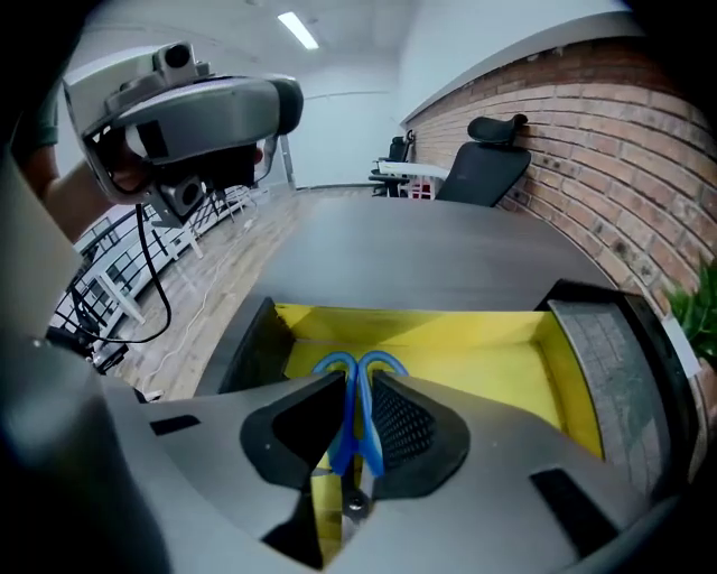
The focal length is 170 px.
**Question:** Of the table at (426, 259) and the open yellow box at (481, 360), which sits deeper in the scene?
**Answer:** The table, by depth.

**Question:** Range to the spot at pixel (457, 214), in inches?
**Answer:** Its depth is about 14.1 inches.

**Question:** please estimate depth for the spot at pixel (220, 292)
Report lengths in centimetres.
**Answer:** Maybe 132.3 centimetres.

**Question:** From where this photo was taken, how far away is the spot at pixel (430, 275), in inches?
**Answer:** 7.8 inches.

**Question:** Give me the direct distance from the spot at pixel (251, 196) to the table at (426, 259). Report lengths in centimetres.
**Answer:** Around 443.1 centimetres, point to point.

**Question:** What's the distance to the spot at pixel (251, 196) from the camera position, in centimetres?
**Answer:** I'd say 322.1 centimetres.

